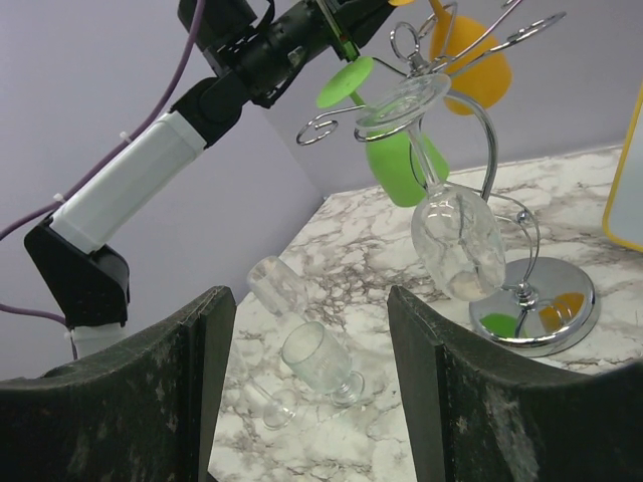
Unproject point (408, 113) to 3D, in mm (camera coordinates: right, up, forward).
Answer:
(55, 86, 259)

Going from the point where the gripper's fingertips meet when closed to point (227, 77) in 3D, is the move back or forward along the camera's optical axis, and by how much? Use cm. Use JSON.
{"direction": "forward", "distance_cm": 26.8}

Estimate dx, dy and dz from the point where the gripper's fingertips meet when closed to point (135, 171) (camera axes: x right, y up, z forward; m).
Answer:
(-0.195, 0.097, 0.266)

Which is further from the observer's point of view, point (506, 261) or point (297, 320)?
point (297, 320)

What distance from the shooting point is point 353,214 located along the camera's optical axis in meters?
0.963

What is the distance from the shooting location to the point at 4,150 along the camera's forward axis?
2.250 ft

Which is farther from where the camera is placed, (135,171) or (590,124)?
(590,124)

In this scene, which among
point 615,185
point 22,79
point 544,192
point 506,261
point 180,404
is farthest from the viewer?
point 22,79

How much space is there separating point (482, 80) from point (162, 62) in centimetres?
73.9

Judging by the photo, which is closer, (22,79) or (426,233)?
(426,233)

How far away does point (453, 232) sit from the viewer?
11.98 inches

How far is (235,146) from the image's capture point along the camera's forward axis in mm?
999

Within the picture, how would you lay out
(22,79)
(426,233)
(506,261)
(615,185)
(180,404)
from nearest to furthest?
(180,404) < (426,233) < (615,185) < (506,261) < (22,79)

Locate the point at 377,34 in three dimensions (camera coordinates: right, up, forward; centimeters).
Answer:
(9.9, 39.2, 73.1)

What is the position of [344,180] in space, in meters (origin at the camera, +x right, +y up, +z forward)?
(0.054, 0.175, 1.086)

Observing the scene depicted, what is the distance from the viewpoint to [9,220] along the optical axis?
0.690m

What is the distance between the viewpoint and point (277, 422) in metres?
0.584

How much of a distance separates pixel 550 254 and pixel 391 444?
1.080 ft

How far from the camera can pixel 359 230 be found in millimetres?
885

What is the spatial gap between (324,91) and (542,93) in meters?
0.427

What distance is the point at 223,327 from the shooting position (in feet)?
0.434

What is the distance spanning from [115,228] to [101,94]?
521 mm

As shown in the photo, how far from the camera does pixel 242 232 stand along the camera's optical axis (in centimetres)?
100.4

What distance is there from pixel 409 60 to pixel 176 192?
69.0 cm

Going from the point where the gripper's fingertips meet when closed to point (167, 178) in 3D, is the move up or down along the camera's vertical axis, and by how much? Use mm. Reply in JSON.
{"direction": "up", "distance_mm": 92}

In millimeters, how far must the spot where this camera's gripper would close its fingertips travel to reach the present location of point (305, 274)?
719

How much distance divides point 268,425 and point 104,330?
0.922 ft
